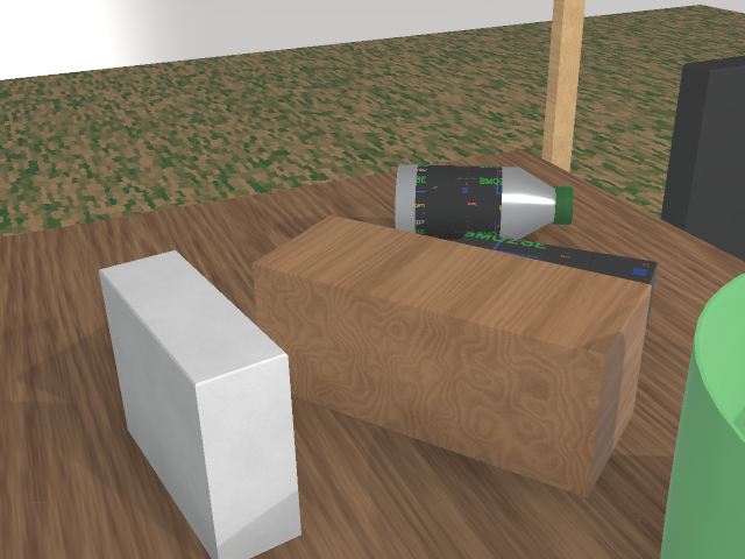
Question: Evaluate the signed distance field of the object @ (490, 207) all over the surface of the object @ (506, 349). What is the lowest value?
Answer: 13 cm

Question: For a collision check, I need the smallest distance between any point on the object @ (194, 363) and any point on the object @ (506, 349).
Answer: 4 cm

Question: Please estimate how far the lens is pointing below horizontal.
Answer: 27 degrees

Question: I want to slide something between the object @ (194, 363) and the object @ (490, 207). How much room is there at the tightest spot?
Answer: 23 cm

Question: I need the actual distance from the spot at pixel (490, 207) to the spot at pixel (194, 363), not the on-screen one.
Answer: 35 cm

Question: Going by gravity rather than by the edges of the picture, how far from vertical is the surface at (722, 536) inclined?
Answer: 1 degree

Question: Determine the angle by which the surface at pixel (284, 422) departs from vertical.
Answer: 0 degrees

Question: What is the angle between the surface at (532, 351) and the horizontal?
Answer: 90 degrees

